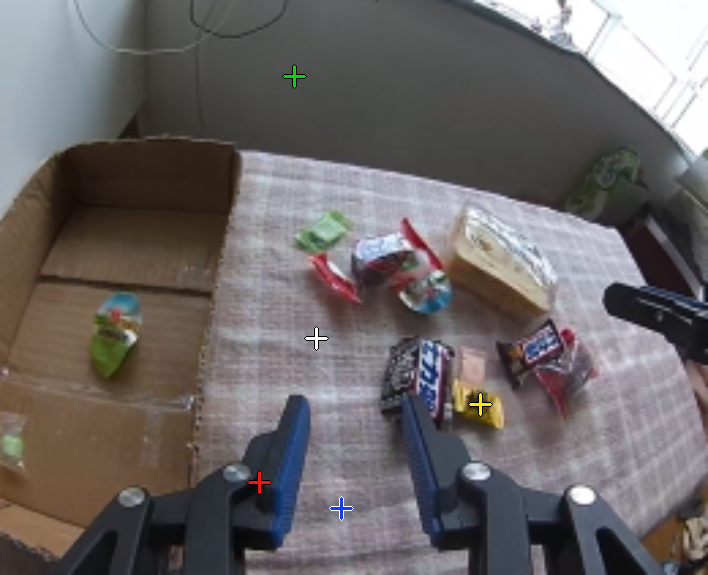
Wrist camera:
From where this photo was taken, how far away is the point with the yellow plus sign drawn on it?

22.2 cm

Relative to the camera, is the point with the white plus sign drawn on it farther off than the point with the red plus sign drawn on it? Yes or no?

yes

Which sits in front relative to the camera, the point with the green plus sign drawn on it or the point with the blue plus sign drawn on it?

the point with the blue plus sign drawn on it

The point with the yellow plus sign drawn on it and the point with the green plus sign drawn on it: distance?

64.1 cm

